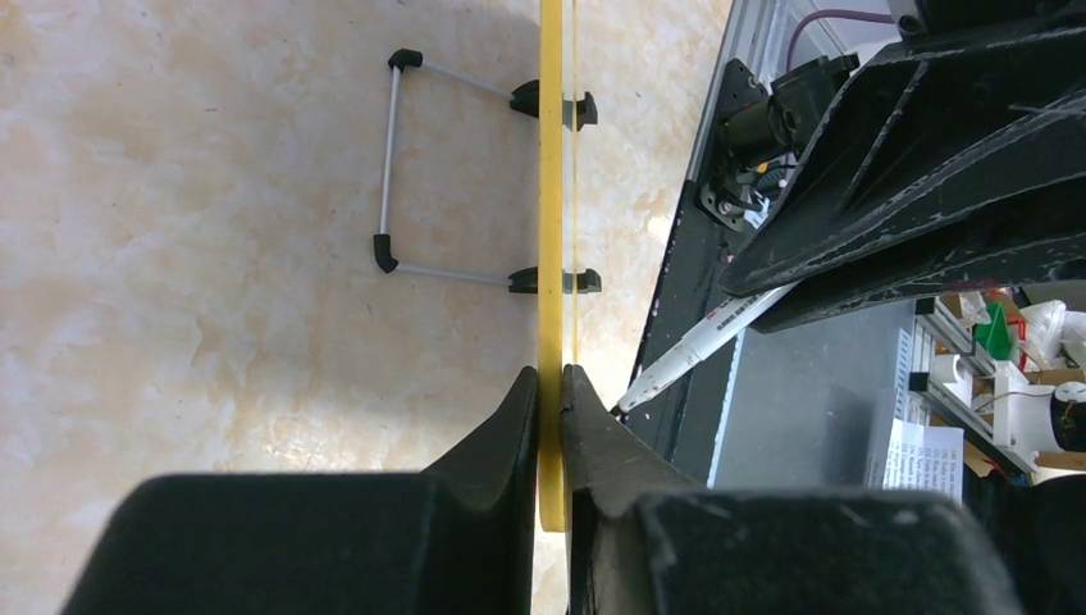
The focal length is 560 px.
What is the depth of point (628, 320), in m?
0.492
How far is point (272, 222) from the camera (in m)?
0.327
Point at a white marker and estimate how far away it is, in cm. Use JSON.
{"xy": [737, 313], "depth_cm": 16.7}
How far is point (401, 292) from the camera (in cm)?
37.0
